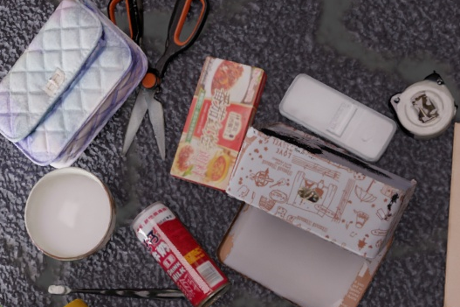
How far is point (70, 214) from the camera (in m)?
0.959
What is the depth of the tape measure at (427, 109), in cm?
90.9
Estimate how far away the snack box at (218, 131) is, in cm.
97.1
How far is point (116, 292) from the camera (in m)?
0.989
